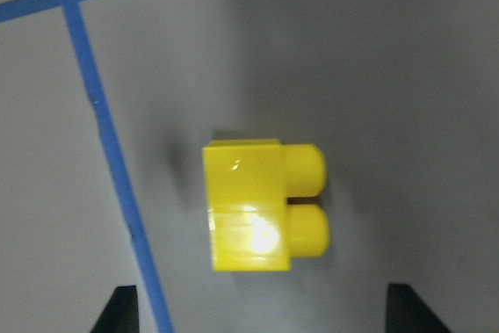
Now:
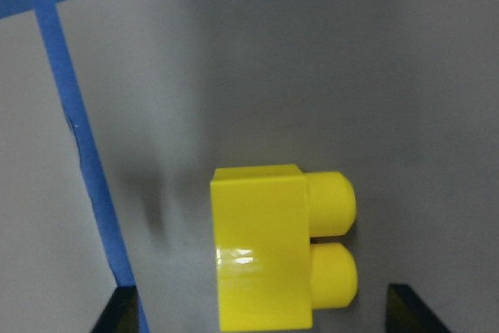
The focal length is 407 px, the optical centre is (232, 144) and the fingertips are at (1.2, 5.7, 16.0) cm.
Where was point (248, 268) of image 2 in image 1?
[234, 220]
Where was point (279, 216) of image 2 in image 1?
[260, 179]
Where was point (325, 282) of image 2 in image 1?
[301, 235]
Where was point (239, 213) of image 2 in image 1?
[227, 175]
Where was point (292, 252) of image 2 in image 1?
[270, 209]
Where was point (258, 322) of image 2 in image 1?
[245, 264]
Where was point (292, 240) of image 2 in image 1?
[270, 199]
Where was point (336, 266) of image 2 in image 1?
[310, 223]
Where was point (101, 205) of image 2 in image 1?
[117, 168]
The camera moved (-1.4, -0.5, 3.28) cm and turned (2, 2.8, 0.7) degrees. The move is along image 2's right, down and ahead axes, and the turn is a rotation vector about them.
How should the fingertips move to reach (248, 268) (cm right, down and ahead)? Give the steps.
In image 1: (234, 220)
Lens distortion: small
Without the rotation = (234, 220) rotated by (-2, -2.8, -0.7) degrees = (215, 235)
Parallax in x = 215 - 248 = -33 px
Pixels from centre = 215 - 232 = -17 px
Depth = (focal length * move right - pixels from centre * move ahead) / parallax = (407 * (-1.4) - (-17) * 3.28) / (-33) = (-569.8 - (-55.76)) / (-33) = -514.04 / (-33) = 15.6 cm
Right of the camera = (x - centre x) * depth / focal length = (248 - 232) * 15.6 / 407 = 0.6 cm
Down from the camera = (y - centre y) * depth / focal length = (268 - 144) * 15.6 / 407 = 4.8 cm
Offset = (right, down, depth) - fingertips = (0.6, 4.8, 15.6) - (1.2, 5.7, 16.0) = (-0.6, -0.9, -0.4) cm
Between the fingers? maybe
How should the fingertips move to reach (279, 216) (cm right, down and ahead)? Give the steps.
In image 1: (260, 179)
Lens distortion: small
Without the rotation = (260, 179) rotated by (-2, -2.8, -0.7) degrees = (241, 193)
Parallax in x = 241 - 279 = -38 px
Pixels from centre = 241 - 232 = 9 px
Depth = (focal length * move right - pixels from centre * move ahead) / parallax = (407 * (-1.4) - 9 * 3.28) / (-38) = (-569.8 - 29.52) / (-38) = -599.32 / (-38) = 15.8 cm
Right of the camera = (x - centre x) * depth / focal length = (279 - 232) * 15.8 / 407 = 1.8 cm
Down from the camera = (y - centre y) * depth / focal length = (216 - 144) * 15.8 / 407 = 2.8 cm
Offset = (right, down, depth) - fingertips = (1.8, 2.8, 15.8) - (1.2, 5.7, 16.0) = (0.6, -2.9, -0.2) cm
Between the fingers? no
